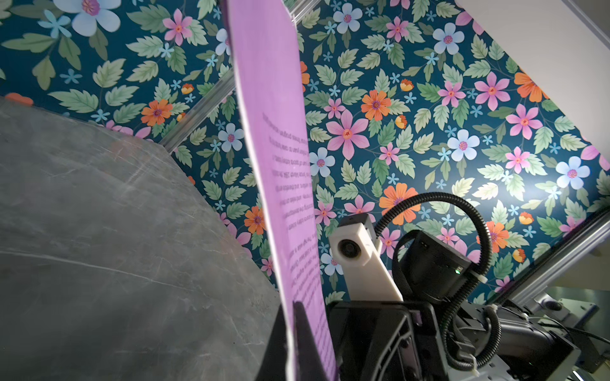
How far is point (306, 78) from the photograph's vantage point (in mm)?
652

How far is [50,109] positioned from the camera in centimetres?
38.6

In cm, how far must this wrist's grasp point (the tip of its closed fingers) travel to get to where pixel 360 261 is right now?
11.2

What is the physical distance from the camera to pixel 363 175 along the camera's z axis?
0.654m

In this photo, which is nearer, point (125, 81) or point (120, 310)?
point (120, 310)

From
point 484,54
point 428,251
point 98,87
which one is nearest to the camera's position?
point 428,251

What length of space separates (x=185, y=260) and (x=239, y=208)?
29.0cm

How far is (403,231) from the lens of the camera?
657 millimetres

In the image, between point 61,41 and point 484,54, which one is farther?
point 484,54

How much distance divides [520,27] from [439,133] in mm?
336

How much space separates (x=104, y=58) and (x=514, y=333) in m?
0.781

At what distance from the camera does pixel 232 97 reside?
0.664 metres

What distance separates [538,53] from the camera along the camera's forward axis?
0.594 meters

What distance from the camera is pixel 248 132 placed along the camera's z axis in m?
0.069

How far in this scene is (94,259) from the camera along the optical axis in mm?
268

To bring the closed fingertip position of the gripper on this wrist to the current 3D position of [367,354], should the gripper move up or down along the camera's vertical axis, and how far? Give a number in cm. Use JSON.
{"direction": "down", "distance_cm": 5.5}

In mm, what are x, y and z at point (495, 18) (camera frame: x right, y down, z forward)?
(568, -458, 600)

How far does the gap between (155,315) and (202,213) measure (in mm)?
304

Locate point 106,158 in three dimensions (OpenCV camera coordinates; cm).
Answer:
(-36.0, -5.9, 40.5)

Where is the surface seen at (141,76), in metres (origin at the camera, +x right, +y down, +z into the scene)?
(-0.334, -0.235, 0.462)

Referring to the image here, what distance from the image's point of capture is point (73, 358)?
195mm

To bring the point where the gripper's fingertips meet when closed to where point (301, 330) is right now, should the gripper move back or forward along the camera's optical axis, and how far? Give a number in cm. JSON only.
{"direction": "back", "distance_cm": 2.0}

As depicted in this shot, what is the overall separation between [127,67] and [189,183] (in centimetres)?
28.6

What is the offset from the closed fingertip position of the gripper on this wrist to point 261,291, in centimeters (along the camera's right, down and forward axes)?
(-8.8, 19.7, 46.9)

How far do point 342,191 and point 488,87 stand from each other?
19.86 inches

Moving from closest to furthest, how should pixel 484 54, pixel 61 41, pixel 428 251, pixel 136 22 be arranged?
pixel 428 251, pixel 61 41, pixel 136 22, pixel 484 54
